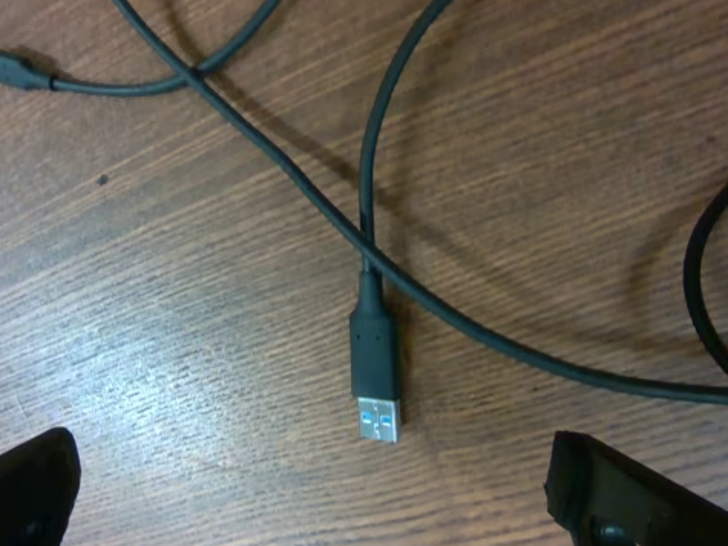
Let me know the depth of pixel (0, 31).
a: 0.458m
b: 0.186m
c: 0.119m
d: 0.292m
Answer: b
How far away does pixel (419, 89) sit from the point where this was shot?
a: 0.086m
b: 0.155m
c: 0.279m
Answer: b
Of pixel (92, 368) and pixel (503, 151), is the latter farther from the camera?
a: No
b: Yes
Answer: a
